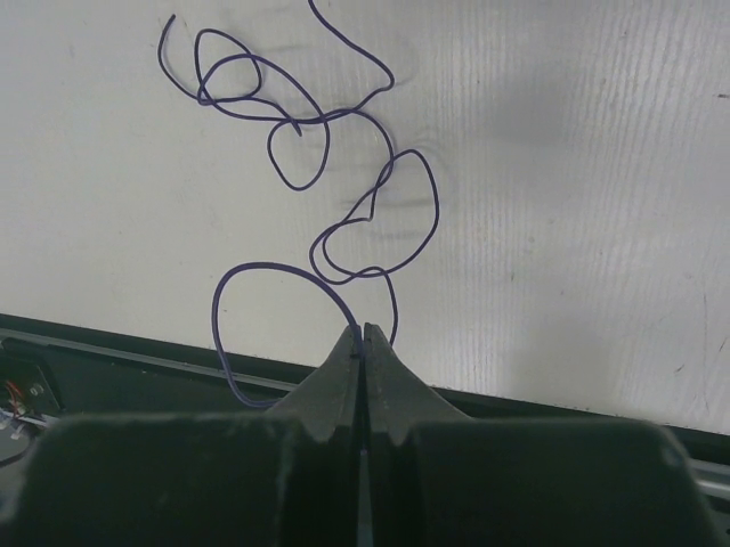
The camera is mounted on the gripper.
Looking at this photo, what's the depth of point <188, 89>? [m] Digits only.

0.268

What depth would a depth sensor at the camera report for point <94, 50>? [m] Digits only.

0.279

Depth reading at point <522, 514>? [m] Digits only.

0.029

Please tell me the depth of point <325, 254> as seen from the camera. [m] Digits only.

0.288

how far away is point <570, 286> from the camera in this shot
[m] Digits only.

0.242

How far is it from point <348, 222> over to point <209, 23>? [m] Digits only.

0.135

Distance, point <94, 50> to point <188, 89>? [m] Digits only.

0.072

